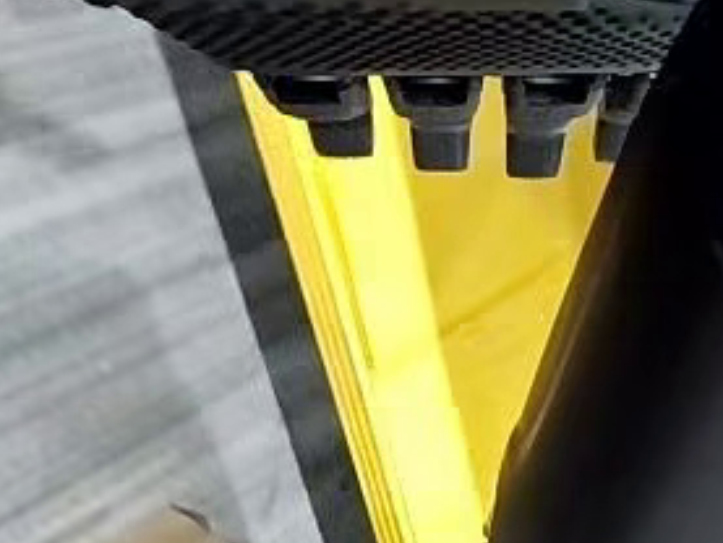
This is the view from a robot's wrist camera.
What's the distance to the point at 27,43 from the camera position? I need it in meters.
0.691 m
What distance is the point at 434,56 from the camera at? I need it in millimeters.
102 mm
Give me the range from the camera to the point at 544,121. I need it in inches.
6.1 in
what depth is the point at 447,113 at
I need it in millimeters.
164 mm
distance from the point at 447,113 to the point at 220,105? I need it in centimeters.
66.7 cm
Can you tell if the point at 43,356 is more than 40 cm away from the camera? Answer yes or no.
yes
